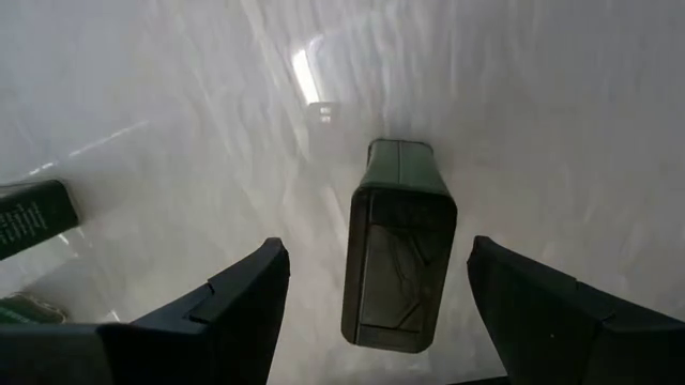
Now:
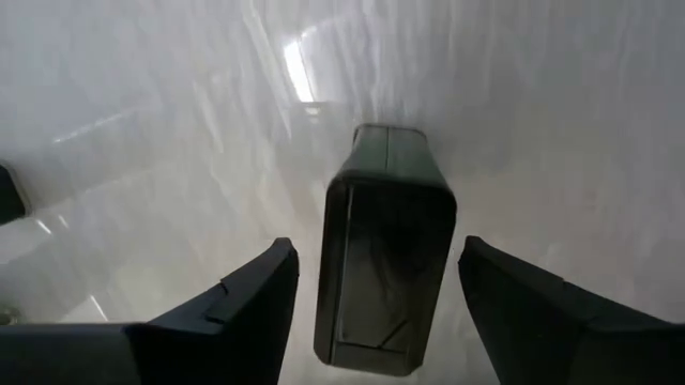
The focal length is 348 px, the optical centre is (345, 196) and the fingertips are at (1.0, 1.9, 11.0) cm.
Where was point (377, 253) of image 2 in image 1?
[394, 249]
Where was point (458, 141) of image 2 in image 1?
[461, 146]
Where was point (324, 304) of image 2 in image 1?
[350, 291]
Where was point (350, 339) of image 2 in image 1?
[371, 321]
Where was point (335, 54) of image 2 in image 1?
[343, 64]
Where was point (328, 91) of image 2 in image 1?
[337, 101]
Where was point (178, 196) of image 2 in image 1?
[207, 204]
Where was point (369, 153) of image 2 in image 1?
[384, 166]
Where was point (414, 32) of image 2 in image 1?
[418, 49]
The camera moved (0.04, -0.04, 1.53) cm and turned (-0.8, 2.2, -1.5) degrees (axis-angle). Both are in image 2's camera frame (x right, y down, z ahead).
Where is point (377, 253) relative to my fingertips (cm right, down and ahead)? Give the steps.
Match in image 1: (394, 249)
Lens distortion: small
Without the rotation = (394, 249) rotated by (0.8, -2.2, 1.5) degrees = (379, 245)
Shift in y = 245 - 253 = -8 px, too small to triangulate
Depth ~ 8.3 cm
Right of the camera = (x - centre x) * depth / focal length = (377 - 345) * 8.3 / 348 = 0.8 cm
Down from the camera = (y - centre y) * depth / focal length = (253 - 196) * 8.3 / 348 = 1.4 cm
From the fingertips = (right, down, depth) - fingertips = (0.8, 1.4, 8.3) - (1.0, 1.9, 11.0) = (-0.2, -0.5, -2.7) cm
If I closed now, would that point be between the fingertips? maybe
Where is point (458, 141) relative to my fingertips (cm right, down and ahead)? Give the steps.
Match in image 1: (461, 146)
Lens distortion: small
Without the rotation = (461, 146) rotated by (0.8, -2.2, 1.5) degrees = (448, 145)
Shift in x = 448 - 458 = -10 px
Pixels from centre = 448 - 345 = 103 px
Depth = (focal length * move right - pixels from centre * move ahead) / shift = (348 * 0.04 - 103 * 1.53) / (-10) = (13.92 - 157.59) / (-10) = -143.67 / (-10) = 14.4 cm
Right of the camera = (x - centre x) * depth / focal length = (458 - 345) * 14.4 / 348 = 4.7 cm
Down from the camera = (y - centre y) * depth / focal length = (141 - 196) * 14.4 / 348 = -2.3 cm
From the fingertips = (right, down, depth) - fingertips = (4.7, -2.3, 14.4) - (1.0, 1.9, 11.0) = (3.7, -4.2, 3.4) cm
If I closed now, would that point be between the fingertips? no
